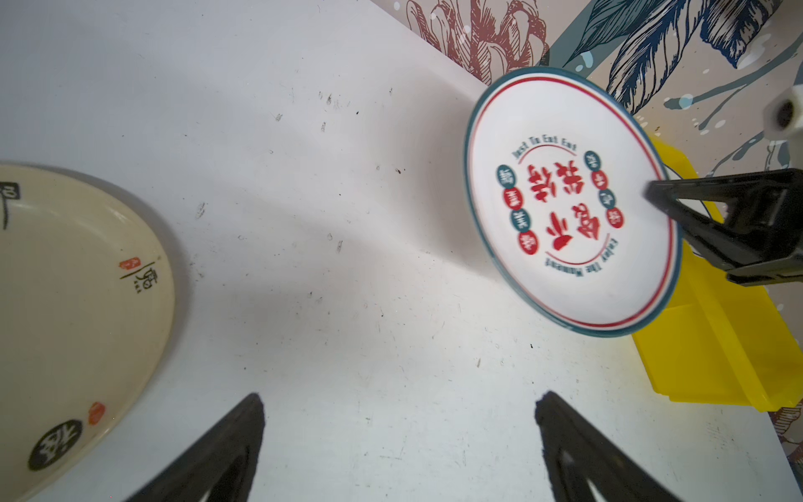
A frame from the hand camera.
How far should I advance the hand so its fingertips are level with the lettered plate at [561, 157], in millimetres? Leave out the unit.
178
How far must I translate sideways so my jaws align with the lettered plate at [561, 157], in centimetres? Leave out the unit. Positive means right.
13.9
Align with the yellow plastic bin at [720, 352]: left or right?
right
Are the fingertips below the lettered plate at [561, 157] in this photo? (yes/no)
Yes.
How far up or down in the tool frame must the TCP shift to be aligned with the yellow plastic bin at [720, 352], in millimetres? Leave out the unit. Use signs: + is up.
-151
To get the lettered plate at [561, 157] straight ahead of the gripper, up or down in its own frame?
up
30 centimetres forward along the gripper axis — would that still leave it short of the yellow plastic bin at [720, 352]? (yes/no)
No.
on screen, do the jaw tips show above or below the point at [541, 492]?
Above.
